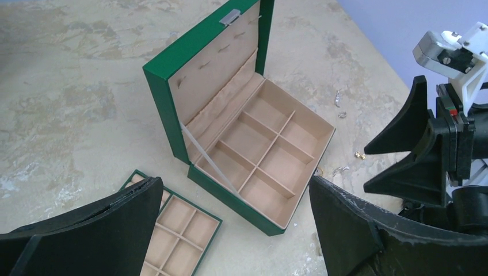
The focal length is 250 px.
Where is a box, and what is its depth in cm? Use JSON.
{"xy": [250, 138], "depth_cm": 47.2}
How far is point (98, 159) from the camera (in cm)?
38.6
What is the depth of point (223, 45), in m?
0.323
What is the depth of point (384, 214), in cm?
8.6
